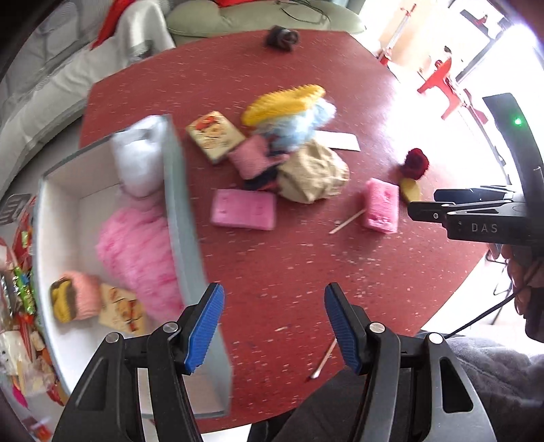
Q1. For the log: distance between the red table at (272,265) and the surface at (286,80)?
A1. around 0.331 m

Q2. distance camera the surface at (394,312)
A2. around 0.254 m

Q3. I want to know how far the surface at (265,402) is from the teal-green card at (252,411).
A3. no teal-green card visible

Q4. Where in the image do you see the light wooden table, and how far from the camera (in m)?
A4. light wooden table not found

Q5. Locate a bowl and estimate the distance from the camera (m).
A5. no bowl in view

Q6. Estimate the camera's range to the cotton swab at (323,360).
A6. around 0.229 m

